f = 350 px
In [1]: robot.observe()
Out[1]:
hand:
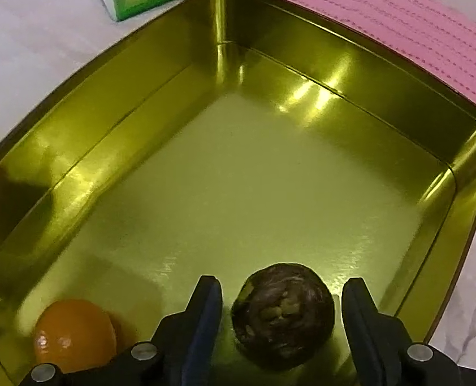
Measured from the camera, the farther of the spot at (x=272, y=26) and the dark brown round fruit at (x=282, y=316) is the spot at (x=272, y=26).
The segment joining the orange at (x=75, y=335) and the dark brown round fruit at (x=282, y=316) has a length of 77 mm.
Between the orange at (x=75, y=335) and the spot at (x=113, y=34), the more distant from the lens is the spot at (x=113, y=34).
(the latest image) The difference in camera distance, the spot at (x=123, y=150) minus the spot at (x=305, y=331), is 67 mm.
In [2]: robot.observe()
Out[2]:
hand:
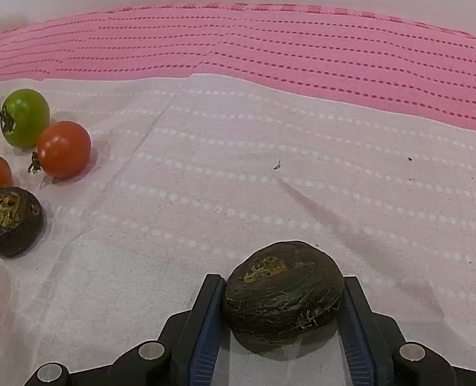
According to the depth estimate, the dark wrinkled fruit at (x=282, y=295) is 98 mm from the camera.
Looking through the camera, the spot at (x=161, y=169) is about 174 mm away.
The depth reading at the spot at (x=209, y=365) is 88 mm.
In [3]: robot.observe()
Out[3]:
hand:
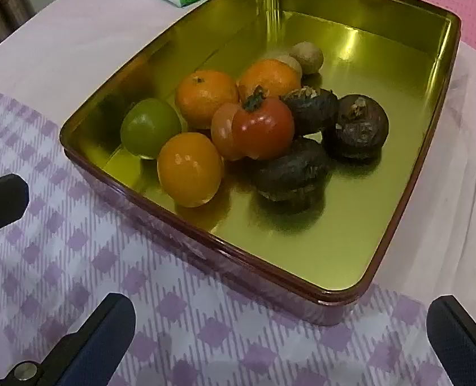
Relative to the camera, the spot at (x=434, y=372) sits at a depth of 130 mm.
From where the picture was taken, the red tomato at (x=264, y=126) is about 157 mm away.
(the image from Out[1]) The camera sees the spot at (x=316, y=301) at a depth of 120 mm.
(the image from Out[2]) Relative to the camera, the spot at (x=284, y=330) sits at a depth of 96 mm.
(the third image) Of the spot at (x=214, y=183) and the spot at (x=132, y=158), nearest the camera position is the spot at (x=214, y=183).
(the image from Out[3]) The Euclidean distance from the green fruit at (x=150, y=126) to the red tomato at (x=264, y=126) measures 75 mm.
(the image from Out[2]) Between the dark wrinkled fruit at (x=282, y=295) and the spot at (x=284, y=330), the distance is 11 mm.
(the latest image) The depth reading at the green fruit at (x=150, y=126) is 196 mm.
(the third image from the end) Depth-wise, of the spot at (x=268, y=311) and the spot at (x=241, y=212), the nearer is the spot at (x=268, y=311).
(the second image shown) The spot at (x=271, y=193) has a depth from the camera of 159 mm.
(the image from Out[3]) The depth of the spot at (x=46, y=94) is 283 mm.
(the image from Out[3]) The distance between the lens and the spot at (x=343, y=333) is 148 mm.
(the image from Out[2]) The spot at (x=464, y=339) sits 105 mm from the camera.
